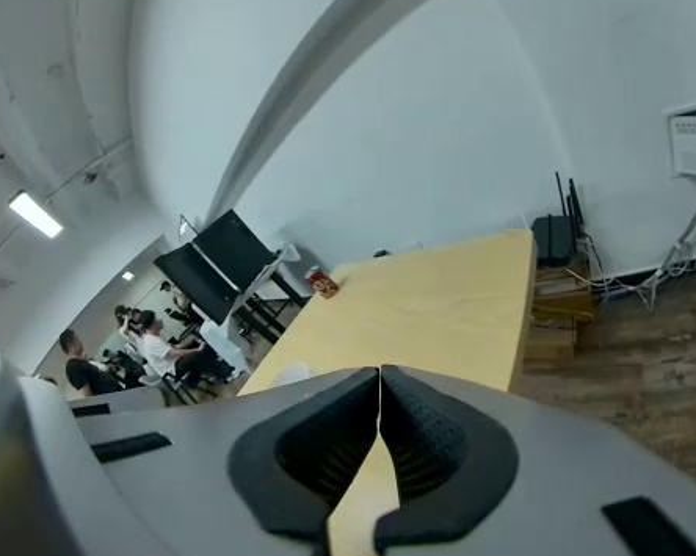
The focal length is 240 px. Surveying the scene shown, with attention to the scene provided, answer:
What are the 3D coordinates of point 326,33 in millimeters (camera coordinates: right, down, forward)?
(-121, -937, 641)

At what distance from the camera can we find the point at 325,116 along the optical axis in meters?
0.96

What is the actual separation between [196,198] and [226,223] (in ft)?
3.22

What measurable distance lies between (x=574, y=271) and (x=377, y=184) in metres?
0.92

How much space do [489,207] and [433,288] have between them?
2.308 ft

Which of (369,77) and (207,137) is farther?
(207,137)

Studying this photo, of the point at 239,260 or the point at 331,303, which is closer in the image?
the point at 331,303

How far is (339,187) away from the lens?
48.64 inches

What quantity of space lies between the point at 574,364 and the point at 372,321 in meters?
0.83

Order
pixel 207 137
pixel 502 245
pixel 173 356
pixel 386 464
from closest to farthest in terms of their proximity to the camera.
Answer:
1. pixel 386 464
2. pixel 502 245
3. pixel 207 137
4. pixel 173 356

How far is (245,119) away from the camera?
1.04 m

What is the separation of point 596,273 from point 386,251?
108.4cm

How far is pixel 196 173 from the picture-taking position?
174.0cm

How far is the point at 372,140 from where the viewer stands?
92.5 centimetres

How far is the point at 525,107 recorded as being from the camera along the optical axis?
0.51m

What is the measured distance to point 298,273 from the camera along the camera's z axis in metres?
2.32

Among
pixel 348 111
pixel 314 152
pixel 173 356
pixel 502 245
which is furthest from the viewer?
pixel 173 356

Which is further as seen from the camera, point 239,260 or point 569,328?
point 239,260

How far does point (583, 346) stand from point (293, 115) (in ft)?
5.50

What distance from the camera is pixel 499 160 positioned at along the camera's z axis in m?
0.69

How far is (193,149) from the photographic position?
1.53 meters

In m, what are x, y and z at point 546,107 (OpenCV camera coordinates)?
(0.612, -0.527, 0.463)

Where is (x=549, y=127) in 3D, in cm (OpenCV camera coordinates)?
(64.8, -48.0, 50.3)
